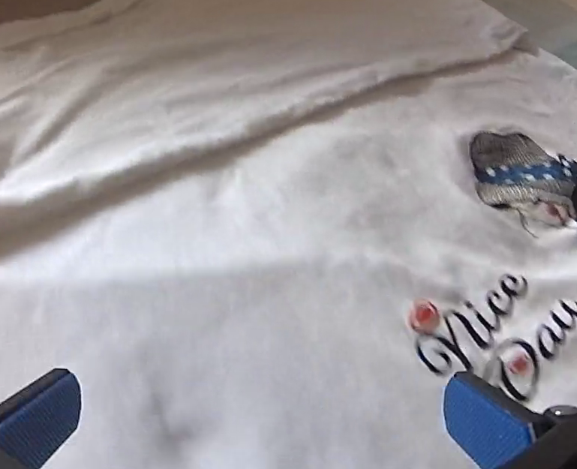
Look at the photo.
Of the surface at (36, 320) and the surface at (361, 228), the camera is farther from the surface at (361, 228).
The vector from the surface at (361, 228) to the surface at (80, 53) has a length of 8.0 inches.
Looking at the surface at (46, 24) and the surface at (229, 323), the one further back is the surface at (46, 24).
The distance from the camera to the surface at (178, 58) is 12.0 inches.
